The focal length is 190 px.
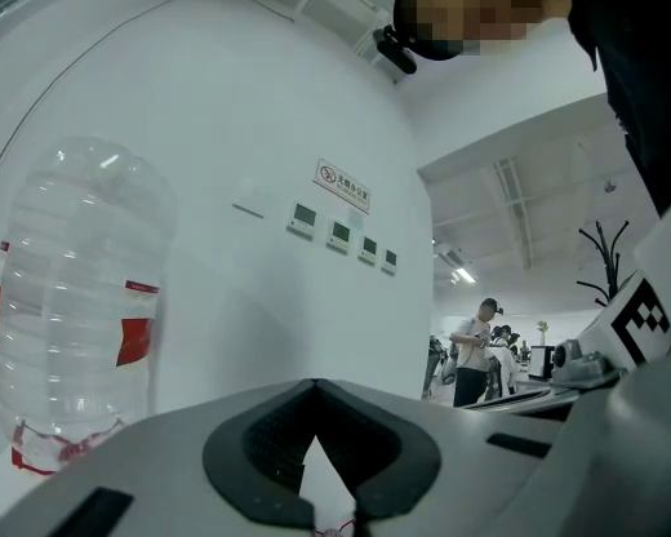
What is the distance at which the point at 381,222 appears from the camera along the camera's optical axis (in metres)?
0.771

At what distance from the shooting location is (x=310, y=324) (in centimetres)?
50.1

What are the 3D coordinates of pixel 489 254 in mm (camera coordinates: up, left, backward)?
(397, -3811, -4237)

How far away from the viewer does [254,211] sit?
462 mm

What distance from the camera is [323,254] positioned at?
0.568 meters

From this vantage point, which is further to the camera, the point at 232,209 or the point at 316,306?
the point at 316,306

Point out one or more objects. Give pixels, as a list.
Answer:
- big clear water bottle (71, 309)

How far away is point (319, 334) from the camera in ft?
1.680

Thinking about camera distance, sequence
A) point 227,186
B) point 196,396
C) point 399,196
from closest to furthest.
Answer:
point 196,396 → point 227,186 → point 399,196

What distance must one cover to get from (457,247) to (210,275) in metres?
5.102

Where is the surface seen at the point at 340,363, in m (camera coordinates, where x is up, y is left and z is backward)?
(-0.280, -0.017, -0.535)

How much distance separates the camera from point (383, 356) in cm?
65.5

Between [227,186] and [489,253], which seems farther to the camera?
[489,253]

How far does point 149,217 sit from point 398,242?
0.816 m

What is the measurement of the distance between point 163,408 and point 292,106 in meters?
0.983

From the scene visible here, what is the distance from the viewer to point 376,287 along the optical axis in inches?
27.01

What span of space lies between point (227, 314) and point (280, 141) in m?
0.537

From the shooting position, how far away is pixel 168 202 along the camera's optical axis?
0.202 meters
